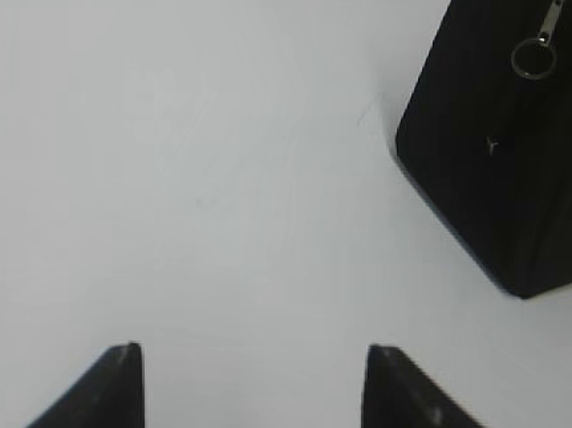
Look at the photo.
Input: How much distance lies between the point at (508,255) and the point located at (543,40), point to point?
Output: 0.120 m
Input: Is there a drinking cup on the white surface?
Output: No, there is no cup.
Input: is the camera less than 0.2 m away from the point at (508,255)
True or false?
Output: False
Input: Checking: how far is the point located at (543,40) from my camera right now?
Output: 0.340 m
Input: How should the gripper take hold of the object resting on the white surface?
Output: Grip it gently by an edge.
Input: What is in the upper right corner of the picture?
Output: It is a black, straight-edged item, possibly a case or pouch, with a small metal ring on it.
